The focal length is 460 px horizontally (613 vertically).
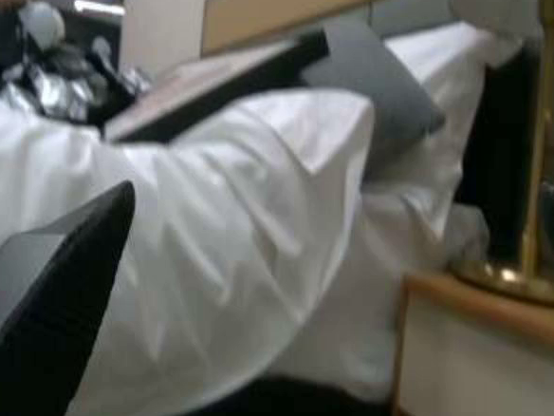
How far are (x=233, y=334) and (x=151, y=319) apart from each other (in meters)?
0.097

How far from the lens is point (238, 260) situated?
1.790 ft

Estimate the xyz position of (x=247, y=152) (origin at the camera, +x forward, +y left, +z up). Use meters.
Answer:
(0.575, 0.037, 0.052)

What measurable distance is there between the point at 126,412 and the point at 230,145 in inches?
10.12

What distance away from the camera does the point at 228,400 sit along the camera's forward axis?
2.034 feet

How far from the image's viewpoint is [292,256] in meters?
0.566

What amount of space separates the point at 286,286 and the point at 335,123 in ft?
0.547

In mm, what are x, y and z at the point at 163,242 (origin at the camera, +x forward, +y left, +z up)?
(516, 124, -28)

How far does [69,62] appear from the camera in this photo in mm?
1071

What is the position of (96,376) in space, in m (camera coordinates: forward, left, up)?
(0.487, 0.185, -0.129)

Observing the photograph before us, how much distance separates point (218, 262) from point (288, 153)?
0.132 m

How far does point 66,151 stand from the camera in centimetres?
49.4

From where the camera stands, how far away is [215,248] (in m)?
0.539

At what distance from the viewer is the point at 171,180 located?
0.542 metres

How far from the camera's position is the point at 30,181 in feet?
1.517

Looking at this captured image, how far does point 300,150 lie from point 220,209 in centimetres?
11.2

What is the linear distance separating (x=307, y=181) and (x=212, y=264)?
13.8cm

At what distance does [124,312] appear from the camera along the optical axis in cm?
49.3
